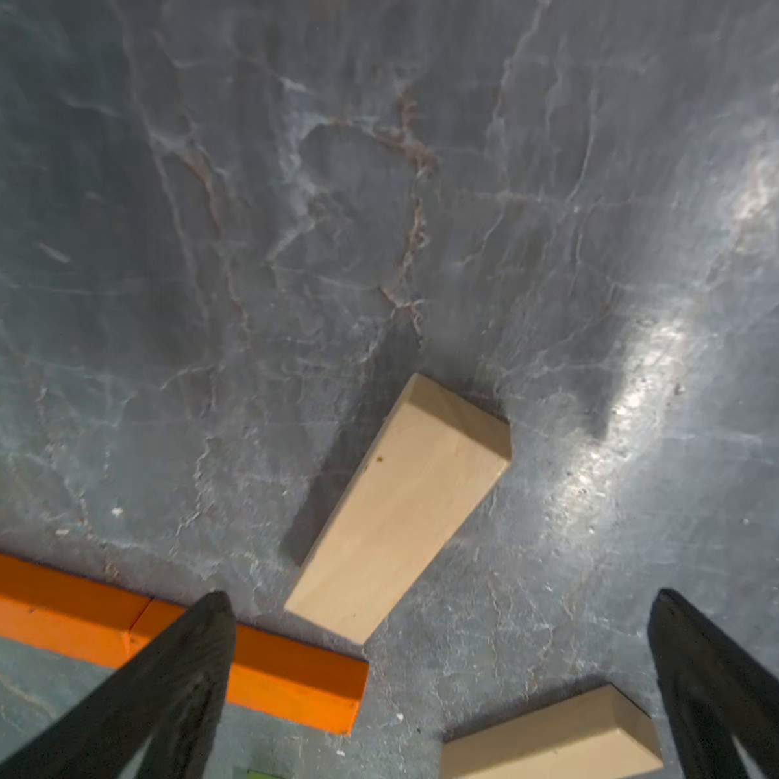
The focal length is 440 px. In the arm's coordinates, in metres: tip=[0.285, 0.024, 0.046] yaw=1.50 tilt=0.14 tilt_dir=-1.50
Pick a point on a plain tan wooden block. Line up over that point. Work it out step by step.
Plain tan wooden block: pixel (439, 456)
Going straight down, the gripper lands at: (459, 531)
Offset right in the image ≈ -0.006 m
Offset up in the image ≈ 0.023 m
Image right, in the arm's axes = (cos(yaw), sin(yaw)) = (cos(1.50), sin(1.50)) = (0.071, 0.997)
Image up, in the arm's axes = (-sin(yaw), cos(yaw)) = (-0.997, 0.071)
Move = offset right * image right + offset up * image up = -0.006 * (0.071, 0.997) + 0.023 * (-0.997, 0.071) = (-0.023, -0.004) m
Goal = tip + move = (0.285, 0.024) + (-0.023, -0.004) = (0.262, 0.020) m
Length of the move = sqrt((-0.023)^2 + (-0.004)^2) = 0.023 m
Already lined up (within 0.02 m)? 0.023 >= 0.02, so no
